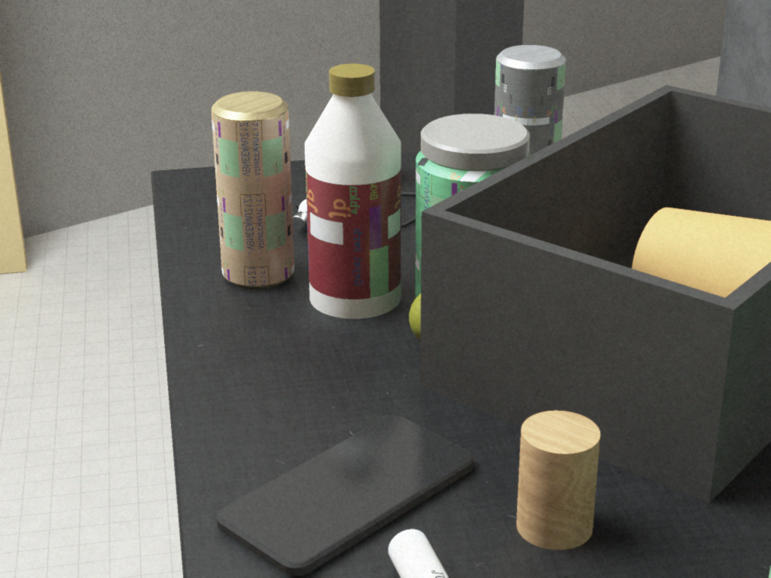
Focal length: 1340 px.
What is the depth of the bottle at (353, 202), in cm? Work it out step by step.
Real span ~ 17.4 cm
Endpoints: (353, 64), (353, 318)
Apparent span = 318 - 64 = 254 px
Depth = focal length * real span / apparent span = 1340 * 17.4 / 254 = 91.8 cm
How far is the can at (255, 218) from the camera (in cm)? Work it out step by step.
Real span ~ 13.9 cm
Endpoints: (248, 92), (260, 288)
Apparent span = sqrt((260 - 248)**2 + (288 - 92)**2) = 196 px
Depth = focal length * real span / apparent span = 1340 * 13.9 / 196 = 95.0 cm
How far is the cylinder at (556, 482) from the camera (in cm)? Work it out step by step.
Real span ~ 7.1 cm
Endpoints: (553, 548), (561, 411)
Apparent span = sqrt((561 - 553)**2 + (548 - 411)**2) = 137 px
Depth = focal length * real span / apparent span = 1340 * 7.1 / 137 = 69.4 cm
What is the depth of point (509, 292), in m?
0.772
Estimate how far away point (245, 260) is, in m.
0.953
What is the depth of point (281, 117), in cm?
91.7
